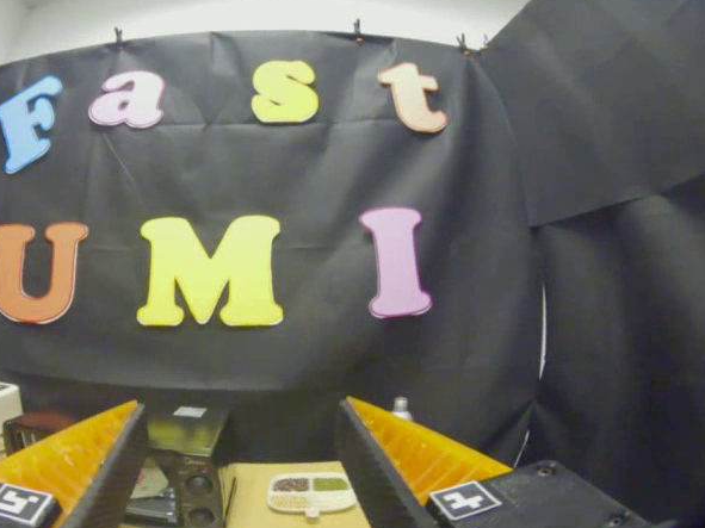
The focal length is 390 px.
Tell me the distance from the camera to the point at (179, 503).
40.0 centimeters

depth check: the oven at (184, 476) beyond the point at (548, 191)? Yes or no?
no

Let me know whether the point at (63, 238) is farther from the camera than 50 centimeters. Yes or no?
yes

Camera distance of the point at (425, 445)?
11.9 centimeters

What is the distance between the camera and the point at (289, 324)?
86.6 centimeters

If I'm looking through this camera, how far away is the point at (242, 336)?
83.7 centimeters

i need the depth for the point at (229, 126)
93.7 centimeters

